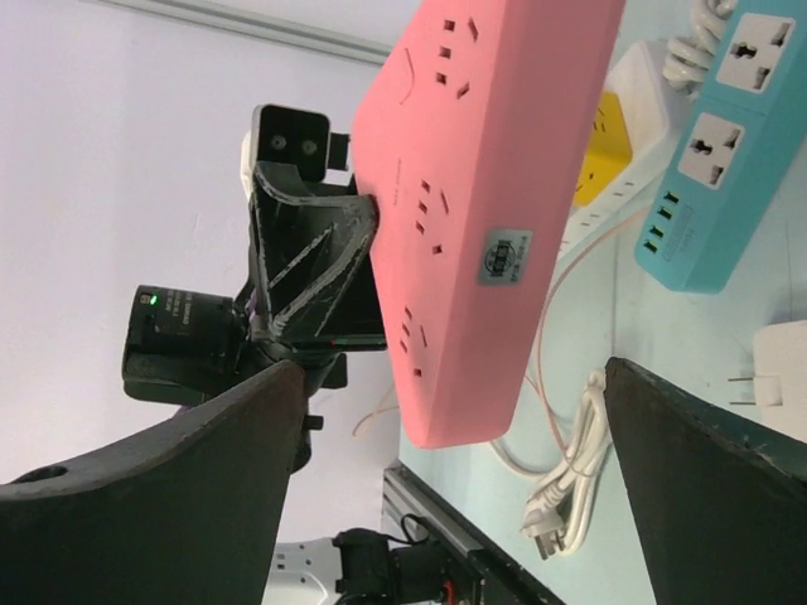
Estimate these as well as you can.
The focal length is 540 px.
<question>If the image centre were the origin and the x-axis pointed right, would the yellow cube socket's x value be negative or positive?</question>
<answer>positive</answer>
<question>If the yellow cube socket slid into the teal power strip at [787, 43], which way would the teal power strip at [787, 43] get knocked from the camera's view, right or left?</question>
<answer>right</answer>
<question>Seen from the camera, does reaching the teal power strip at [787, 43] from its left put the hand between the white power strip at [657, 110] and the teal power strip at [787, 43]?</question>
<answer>yes</answer>
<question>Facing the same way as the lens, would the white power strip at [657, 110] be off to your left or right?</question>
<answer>right</answer>
